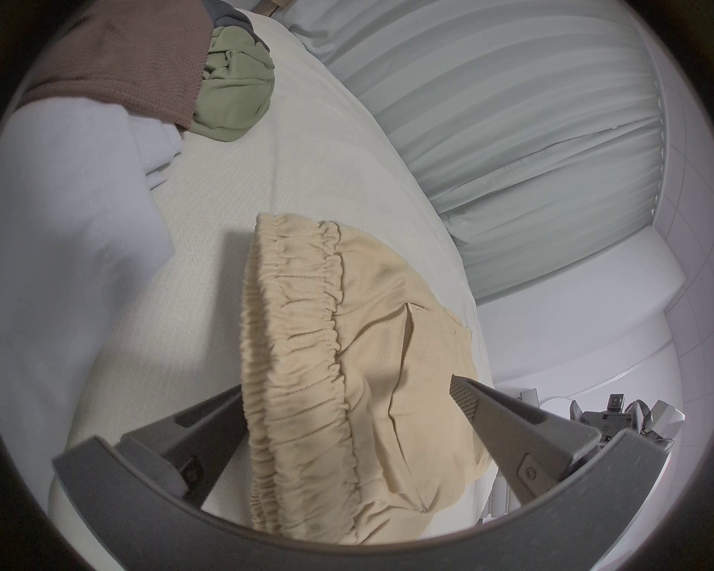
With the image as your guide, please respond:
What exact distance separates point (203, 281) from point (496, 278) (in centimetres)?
210.1

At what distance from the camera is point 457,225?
1266 millimetres

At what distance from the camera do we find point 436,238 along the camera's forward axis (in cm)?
60.9

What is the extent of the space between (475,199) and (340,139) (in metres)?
1.259

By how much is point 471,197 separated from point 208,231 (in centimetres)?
138.6

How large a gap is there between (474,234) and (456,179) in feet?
1.520

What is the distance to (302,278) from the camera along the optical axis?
0.224ft

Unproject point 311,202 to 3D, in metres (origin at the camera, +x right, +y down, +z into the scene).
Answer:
(-0.037, -0.068, 0.149)

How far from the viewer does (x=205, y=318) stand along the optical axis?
0.068 m

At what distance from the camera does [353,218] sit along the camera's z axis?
0.191 metres

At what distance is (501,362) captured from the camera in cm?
163.8

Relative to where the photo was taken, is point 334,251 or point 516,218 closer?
point 334,251

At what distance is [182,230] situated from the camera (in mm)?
68

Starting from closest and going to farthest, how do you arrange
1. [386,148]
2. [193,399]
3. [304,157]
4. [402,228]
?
1. [193,399]
2. [304,157]
3. [402,228]
4. [386,148]

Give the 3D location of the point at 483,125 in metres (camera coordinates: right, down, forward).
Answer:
(0.679, -0.858, 0.722)

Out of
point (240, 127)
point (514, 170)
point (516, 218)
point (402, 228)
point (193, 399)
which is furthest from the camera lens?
point (516, 218)

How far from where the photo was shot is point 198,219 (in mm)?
75

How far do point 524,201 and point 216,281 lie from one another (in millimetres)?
1638

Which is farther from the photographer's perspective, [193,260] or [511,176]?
[511,176]

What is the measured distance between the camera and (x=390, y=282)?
0.102 metres

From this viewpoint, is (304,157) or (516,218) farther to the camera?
(516,218)

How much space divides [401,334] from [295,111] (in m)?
0.270

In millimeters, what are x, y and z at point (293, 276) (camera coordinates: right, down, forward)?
(-22, -3, 66)
